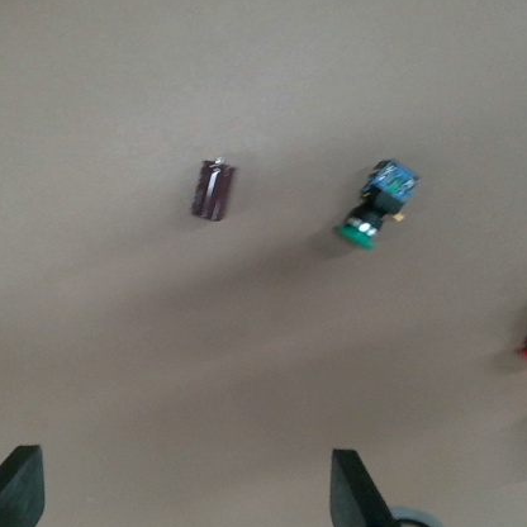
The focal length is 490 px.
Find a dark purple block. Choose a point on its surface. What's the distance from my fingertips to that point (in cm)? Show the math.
Where the fingertips would meet: pixel (191, 459), depth ≈ 16.4 cm
Dark purple block: pixel (213, 189), depth ≈ 44.3 cm
Forward = object depth - fingertip depth = 44.3 - 16.4 = 27.9 cm
Right of the fingertips ≈ 0.2 cm
Down from the fingertips ≈ -14.2 cm
Straight-line distance = √(forward² + right² + down²) = √(27.9² + 0.2² + (-14.2)²) = 31.3 cm
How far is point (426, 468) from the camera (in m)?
0.540
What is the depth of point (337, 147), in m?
0.454
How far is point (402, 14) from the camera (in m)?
0.423
